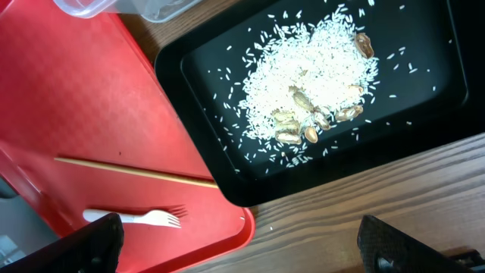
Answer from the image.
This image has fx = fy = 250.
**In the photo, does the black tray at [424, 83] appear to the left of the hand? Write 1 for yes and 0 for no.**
0

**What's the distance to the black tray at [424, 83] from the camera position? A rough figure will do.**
234 mm

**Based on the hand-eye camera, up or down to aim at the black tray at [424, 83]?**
up

